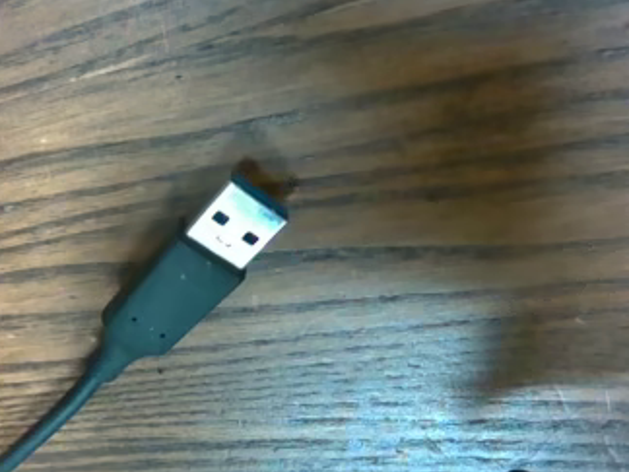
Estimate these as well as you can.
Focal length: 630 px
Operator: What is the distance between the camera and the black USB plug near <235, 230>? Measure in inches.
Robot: 4.0 in
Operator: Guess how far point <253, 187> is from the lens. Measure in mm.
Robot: 102 mm
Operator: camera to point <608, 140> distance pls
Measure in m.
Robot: 0.098 m
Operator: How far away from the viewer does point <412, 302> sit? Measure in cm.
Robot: 10.9 cm
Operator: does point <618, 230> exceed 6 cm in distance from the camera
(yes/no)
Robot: yes
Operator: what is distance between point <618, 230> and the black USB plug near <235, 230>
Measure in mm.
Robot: 59 mm
